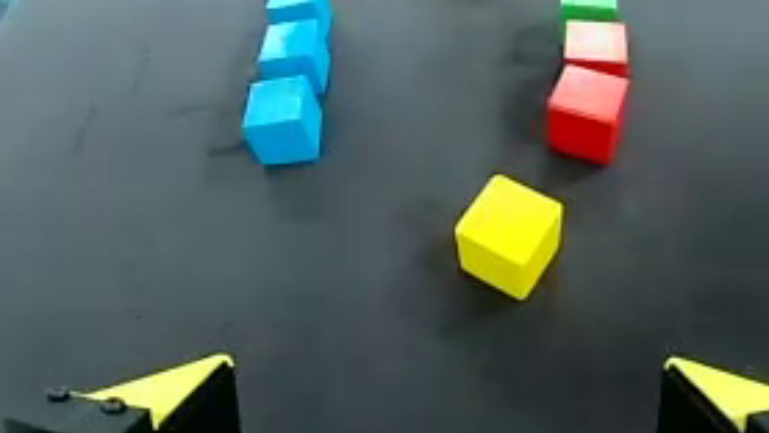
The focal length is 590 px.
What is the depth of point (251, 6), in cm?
37.9
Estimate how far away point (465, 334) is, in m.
0.220
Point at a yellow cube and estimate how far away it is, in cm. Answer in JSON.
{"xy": [509, 231], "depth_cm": 21.3}
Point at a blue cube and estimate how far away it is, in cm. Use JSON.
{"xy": [281, 126], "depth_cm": 26.5}
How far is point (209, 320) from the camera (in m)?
0.232
